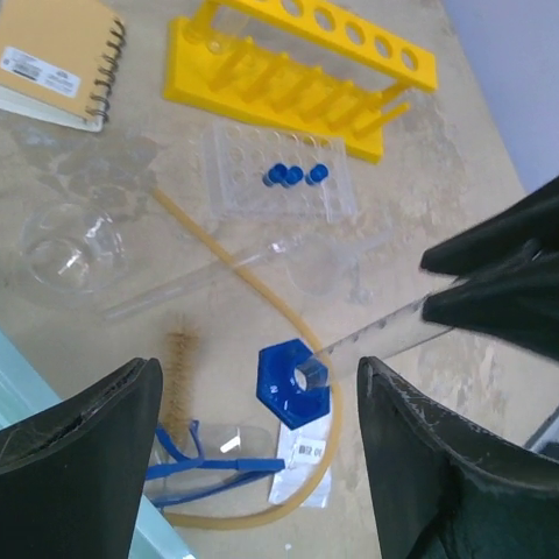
If this photo were rotated 360 degrees, which side would the spiral notebook be on, left or right?

Left

Hooking the spiral notebook and towing it leftward across the picture would take it which way, away from the centre or toward the centre?

Away from the centre

